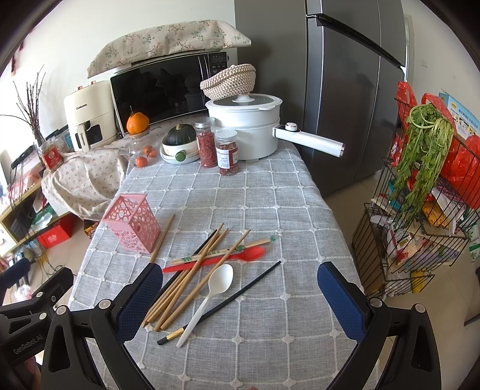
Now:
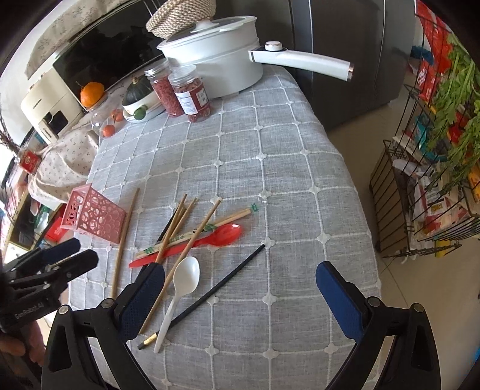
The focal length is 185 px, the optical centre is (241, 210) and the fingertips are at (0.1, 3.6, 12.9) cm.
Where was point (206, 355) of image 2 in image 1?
[233, 344]
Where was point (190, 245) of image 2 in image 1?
[225, 258]
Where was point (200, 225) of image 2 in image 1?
[233, 245]
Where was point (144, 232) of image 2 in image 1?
[179, 247]
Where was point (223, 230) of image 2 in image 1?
[250, 250]
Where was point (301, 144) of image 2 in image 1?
[304, 201]
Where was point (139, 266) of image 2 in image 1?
[173, 271]
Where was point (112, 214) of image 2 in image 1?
[152, 227]
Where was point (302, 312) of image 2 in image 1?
[309, 306]
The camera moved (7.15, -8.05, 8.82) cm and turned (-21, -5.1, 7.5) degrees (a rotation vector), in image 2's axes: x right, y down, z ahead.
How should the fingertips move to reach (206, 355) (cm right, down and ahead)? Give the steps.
Match in image 1: (233, 344)
Lens distortion: too large to triangulate
Estimated depth ≈ 17.7 cm
Right of the camera ≈ -4.3 cm
Down from the camera ≈ 18.2 cm
From the fingertips = (right, down, depth) − fingertips = (-4.3, 18.2, 17.7) − (0.1, 3.6, 12.9) = (-4.4, 14.6, 4.8) cm
Between the fingers? no
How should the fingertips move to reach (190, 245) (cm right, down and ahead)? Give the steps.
Match in image 1: (225, 258)
Lens distortion: small
Without the rotation = (225, 258) rotated by (21, 5.1, -7.5) degrees = (244, 190)
Shift in y = 190 − 245 = -55 px
Pixels from centre = 190 − 210 = -20 px
Depth = (focal length × move down − pixels from centre × move ahead) / shift = (185 × (-8.05) − (-20) × 8.82) / (-55) = (-1489.25 − (-176.4)) / (-55) = -1312.85 / (-55) = 23.9 cm
Right of the camera ≈ -6.7 cm
Down from the camera ≈ 4.6 cm
From the fingertips = (right, down, depth) − fingertips = (-6.7, 4.6, 23.9) − (0.1, 3.6, 12.9) = (-6.8, 1.0, 11.0) cm
Between the fingers? no
